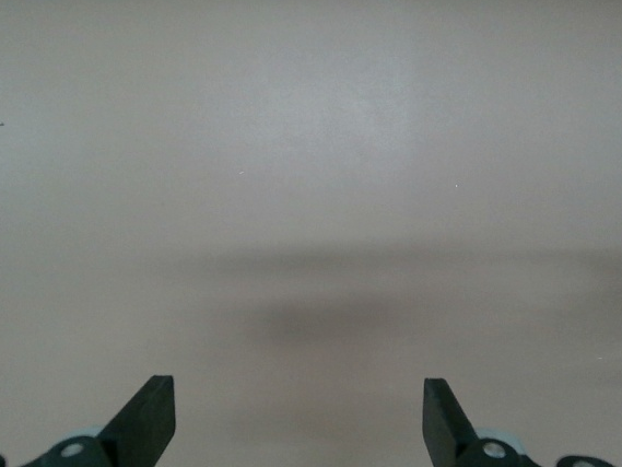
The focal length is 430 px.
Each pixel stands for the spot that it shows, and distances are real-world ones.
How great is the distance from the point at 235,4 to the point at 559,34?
397mm

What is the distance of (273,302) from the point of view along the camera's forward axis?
56.5 cm

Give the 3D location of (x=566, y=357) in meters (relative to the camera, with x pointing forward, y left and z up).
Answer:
(0.558, -0.346, -0.167)

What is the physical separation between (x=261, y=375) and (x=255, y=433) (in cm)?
8.6

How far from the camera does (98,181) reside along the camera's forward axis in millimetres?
552

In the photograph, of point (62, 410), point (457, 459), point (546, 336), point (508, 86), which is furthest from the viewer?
point (62, 410)

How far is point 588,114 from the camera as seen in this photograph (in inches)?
20.10

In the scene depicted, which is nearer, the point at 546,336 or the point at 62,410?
the point at 546,336

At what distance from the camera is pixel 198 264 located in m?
0.562

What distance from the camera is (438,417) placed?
0.413 ft

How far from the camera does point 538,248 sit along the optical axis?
0.538m

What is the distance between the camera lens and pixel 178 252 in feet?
1.840

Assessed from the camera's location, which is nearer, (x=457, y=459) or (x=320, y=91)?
(x=457, y=459)

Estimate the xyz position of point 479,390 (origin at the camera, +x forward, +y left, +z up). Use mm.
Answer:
(569, -230, -215)

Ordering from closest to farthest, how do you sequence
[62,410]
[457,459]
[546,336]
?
[457,459], [546,336], [62,410]

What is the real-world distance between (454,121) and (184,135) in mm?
340

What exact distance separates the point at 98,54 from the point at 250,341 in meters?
0.413

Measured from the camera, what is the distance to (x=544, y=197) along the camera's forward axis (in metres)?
0.528

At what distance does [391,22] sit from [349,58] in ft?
0.220

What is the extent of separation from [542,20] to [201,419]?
682 mm

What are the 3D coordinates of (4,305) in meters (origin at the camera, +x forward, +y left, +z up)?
(0.582, 0.411, -0.097)

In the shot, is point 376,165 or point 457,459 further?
point 376,165

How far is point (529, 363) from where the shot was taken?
0.561 metres
